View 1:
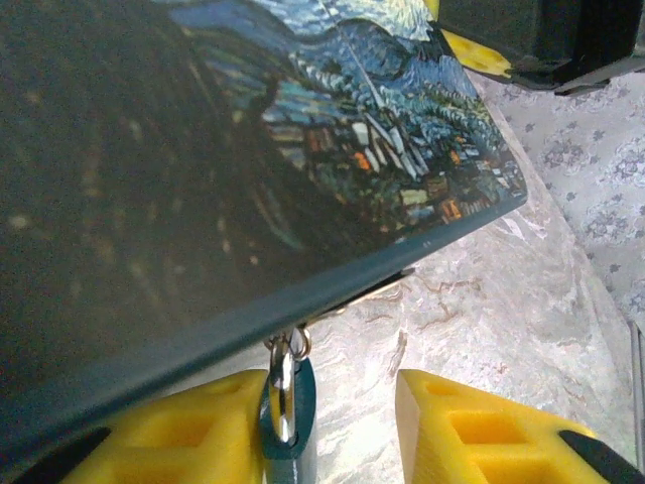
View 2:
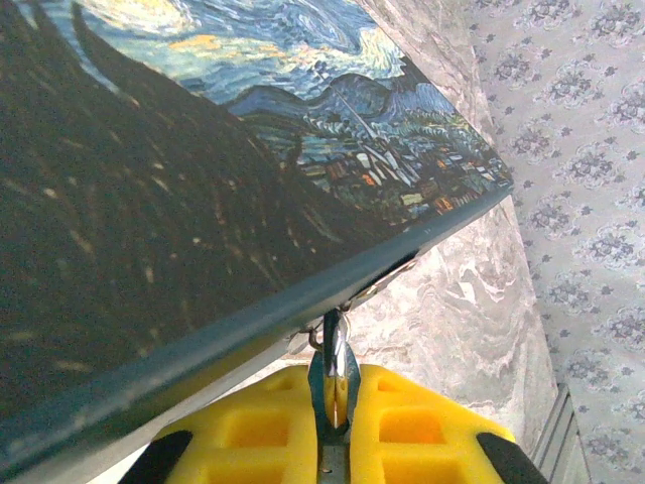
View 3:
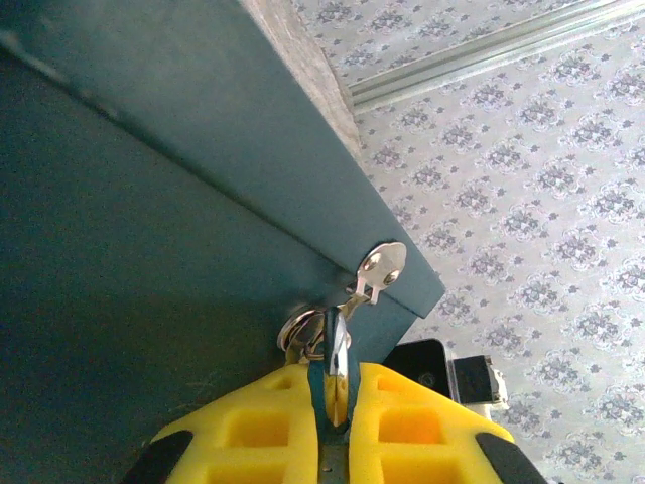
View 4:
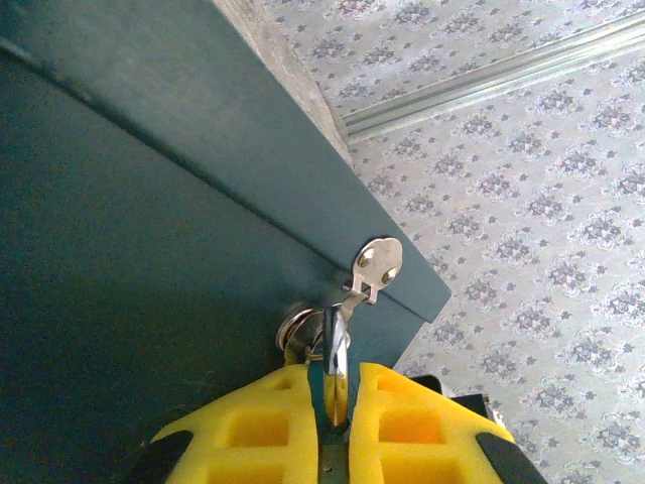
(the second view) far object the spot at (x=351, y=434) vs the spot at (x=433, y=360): the spot at (x=433, y=360)
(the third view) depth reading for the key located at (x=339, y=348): 0.08 meters
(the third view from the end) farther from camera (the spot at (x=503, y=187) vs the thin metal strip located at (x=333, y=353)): the spot at (x=503, y=187)
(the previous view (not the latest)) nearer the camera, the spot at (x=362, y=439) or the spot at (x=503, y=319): the spot at (x=362, y=439)
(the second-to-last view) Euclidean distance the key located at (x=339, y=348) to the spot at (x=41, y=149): 0.06 meters
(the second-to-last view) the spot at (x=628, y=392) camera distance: 0.55 meters
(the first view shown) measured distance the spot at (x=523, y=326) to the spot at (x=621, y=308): 0.41 meters
